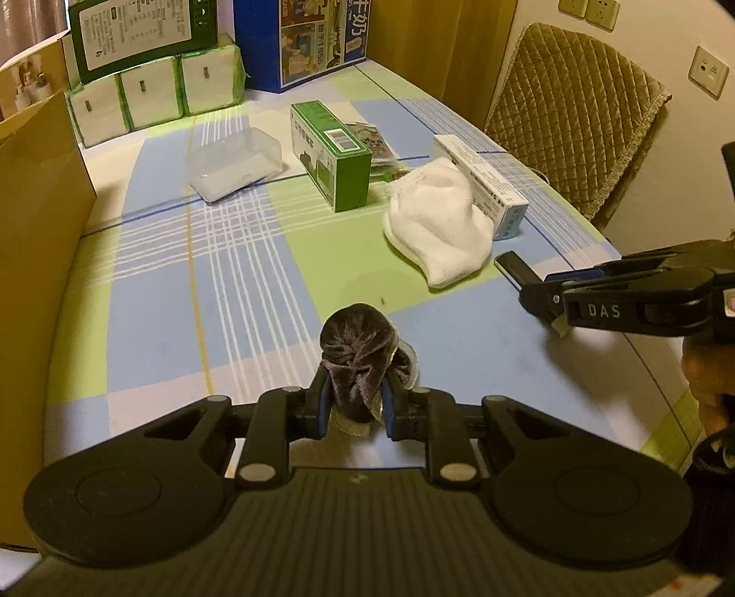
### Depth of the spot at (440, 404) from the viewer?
92 millimetres

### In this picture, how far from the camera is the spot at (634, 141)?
487 millimetres

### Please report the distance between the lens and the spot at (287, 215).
279 millimetres

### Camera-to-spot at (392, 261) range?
254 millimetres

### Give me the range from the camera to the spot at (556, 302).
197 millimetres

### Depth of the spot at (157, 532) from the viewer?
38 millimetres

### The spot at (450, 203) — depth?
237 millimetres

